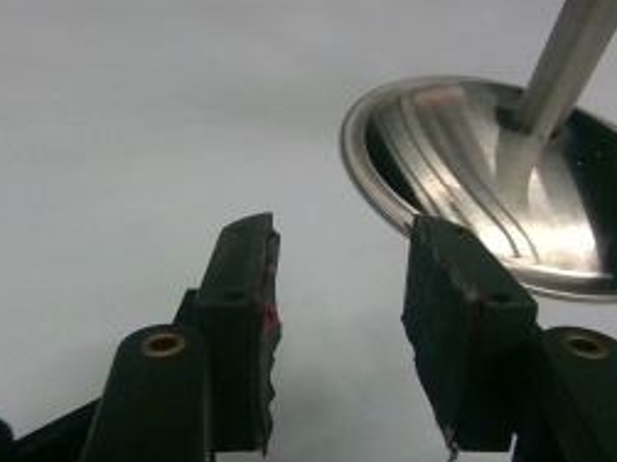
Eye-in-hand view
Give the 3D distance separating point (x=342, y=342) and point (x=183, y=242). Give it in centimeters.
About 6 cm
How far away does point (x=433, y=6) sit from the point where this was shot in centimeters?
About 36 cm
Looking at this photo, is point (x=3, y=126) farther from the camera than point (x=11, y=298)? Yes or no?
Yes
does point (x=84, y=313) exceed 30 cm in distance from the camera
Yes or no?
No
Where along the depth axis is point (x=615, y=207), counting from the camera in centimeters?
About 20 cm
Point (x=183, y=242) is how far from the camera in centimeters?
About 17 cm
